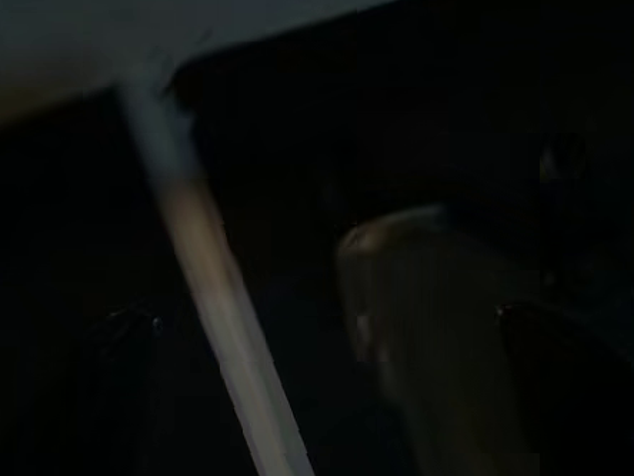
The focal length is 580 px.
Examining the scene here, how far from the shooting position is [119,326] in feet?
0.312

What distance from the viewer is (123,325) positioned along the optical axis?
95mm

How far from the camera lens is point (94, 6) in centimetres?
56.5

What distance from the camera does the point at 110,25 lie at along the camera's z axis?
567 mm

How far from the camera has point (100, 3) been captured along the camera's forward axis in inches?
22.25

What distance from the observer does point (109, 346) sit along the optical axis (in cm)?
9.0
